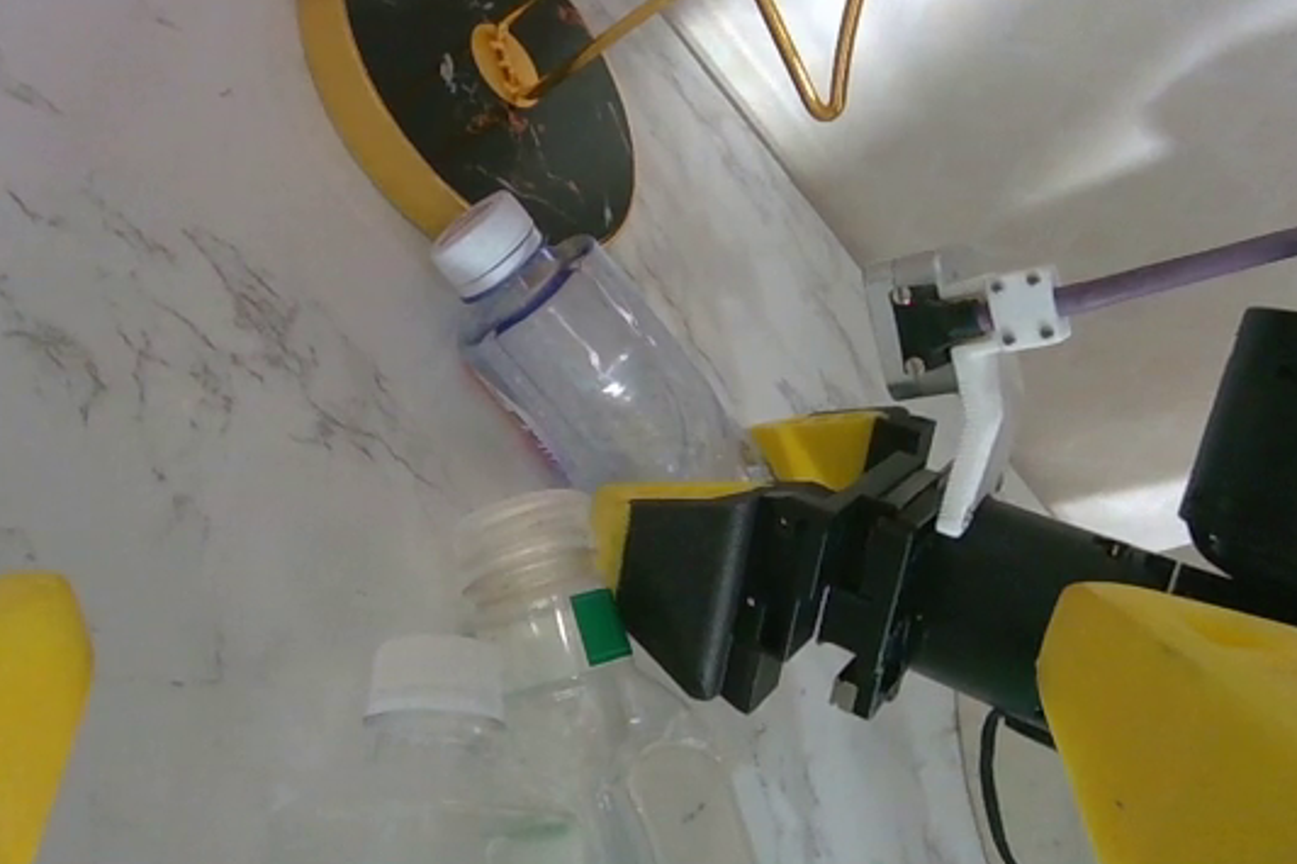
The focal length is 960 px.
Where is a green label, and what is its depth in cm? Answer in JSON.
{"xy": [602, 634], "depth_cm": 25.1}
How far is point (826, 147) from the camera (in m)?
0.582
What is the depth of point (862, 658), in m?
0.251
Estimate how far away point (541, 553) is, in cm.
25.9
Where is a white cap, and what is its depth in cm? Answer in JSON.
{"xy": [495, 237], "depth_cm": 28.2}
